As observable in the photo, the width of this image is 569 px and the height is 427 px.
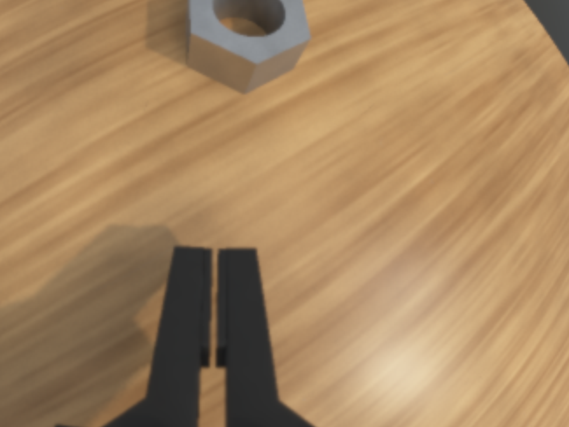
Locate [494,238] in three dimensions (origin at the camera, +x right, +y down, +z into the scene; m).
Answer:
(0.089, 0.011, 0.151)

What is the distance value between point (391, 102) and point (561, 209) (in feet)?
0.369

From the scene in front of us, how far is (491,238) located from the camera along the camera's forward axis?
15.0 cm

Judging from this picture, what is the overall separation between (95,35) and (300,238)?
0.101m

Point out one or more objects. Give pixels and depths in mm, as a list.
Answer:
- nut [249, 4]: 127 mm

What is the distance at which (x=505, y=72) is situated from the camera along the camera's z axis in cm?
17.6

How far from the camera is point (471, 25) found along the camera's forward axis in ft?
0.577

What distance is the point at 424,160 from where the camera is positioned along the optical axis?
0.146 meters

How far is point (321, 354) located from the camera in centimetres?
12.0

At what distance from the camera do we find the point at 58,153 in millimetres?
107

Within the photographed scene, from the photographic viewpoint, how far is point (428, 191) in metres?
0.144

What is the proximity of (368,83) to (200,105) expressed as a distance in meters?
0.067

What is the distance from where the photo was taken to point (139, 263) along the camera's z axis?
109 millimetres

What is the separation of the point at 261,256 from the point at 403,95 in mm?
87

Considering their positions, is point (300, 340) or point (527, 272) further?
point (527, 272)

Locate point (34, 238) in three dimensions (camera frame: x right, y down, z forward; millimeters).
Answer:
(-75, 9, 101)
